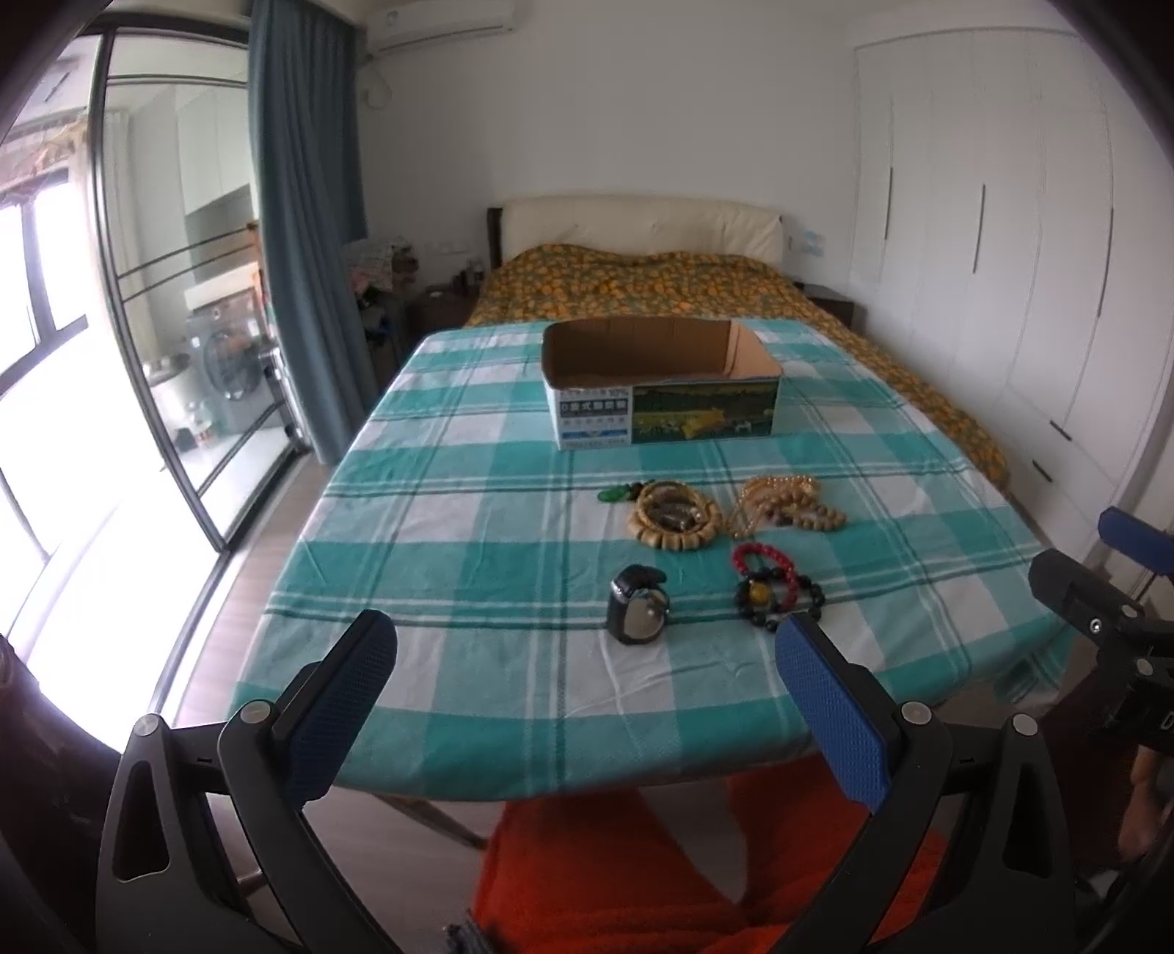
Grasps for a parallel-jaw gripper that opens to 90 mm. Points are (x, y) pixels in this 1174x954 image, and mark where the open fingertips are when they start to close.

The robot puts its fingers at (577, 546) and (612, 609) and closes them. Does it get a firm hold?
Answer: No

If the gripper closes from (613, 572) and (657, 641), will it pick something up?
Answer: Yes

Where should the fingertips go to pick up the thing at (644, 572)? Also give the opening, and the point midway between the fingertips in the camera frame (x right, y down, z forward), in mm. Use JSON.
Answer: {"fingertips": [[599, 619], [677, 585]], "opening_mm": 63, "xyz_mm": [40, 81, 309]}

